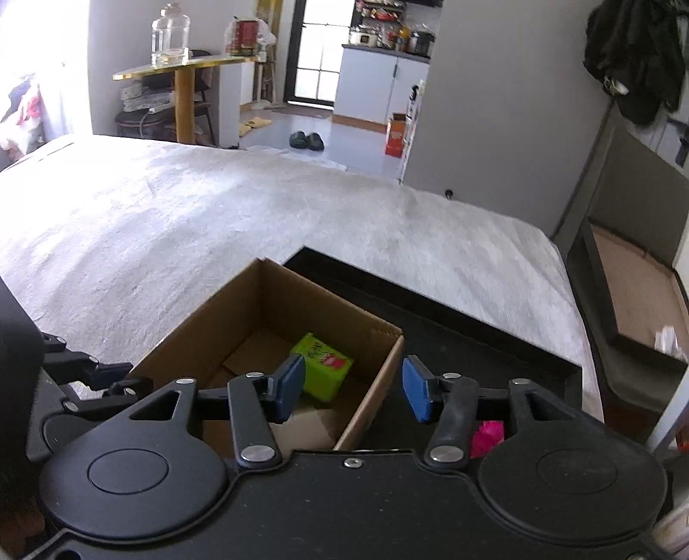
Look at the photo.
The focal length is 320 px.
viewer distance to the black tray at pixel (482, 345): 33.9cm.
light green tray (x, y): No light green tray in this image.
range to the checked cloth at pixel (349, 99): Not in this picture.
